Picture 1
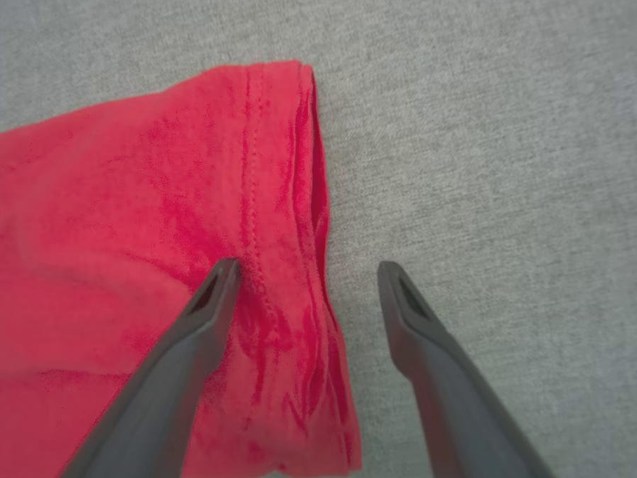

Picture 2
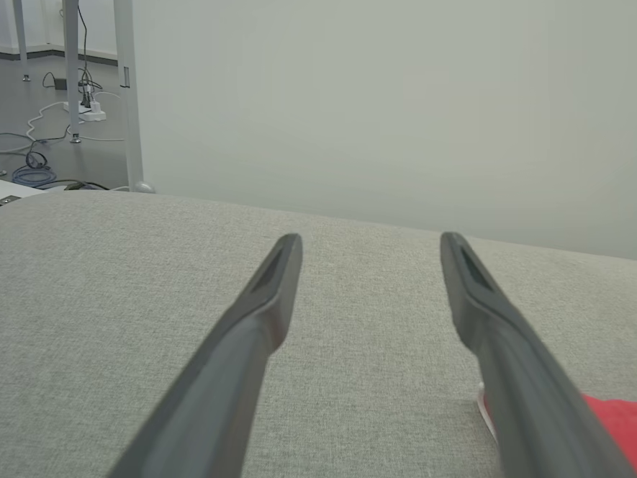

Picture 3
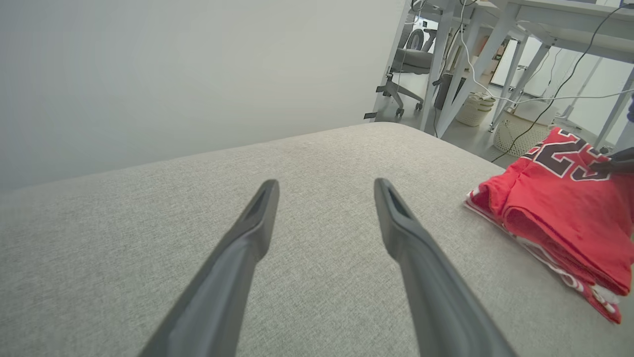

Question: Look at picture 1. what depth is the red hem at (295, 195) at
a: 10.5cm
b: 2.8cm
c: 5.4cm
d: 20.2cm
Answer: a: 10.5cm

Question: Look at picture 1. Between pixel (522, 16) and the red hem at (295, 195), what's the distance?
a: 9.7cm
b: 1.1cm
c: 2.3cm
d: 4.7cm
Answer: a: 9.7cm

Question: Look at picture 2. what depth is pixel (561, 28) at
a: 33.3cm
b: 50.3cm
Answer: b: 50.3cm

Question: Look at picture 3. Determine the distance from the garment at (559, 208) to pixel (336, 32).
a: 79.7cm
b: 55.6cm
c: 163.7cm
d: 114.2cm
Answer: b: 55.6cm

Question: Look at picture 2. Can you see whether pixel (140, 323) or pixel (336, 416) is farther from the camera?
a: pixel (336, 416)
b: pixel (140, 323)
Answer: b: pixel (140, 323)

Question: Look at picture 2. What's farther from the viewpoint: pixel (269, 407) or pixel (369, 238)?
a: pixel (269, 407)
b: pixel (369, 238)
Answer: b: pixel (369, 238)

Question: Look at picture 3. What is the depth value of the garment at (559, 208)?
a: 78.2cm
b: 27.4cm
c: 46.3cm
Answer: b: 27.4cm

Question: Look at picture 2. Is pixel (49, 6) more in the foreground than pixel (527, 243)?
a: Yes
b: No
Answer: b: No

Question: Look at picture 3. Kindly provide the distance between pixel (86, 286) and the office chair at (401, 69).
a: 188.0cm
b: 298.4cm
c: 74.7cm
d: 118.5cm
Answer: a: 188.0cm

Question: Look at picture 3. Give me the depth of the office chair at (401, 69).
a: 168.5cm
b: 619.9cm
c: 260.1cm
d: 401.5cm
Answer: a: 168.5cm

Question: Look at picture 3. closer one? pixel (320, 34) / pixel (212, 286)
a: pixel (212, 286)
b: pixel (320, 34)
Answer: a: pixel (212, 286)

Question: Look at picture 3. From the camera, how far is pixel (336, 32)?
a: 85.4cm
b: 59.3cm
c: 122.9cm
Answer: b: 59.3cm

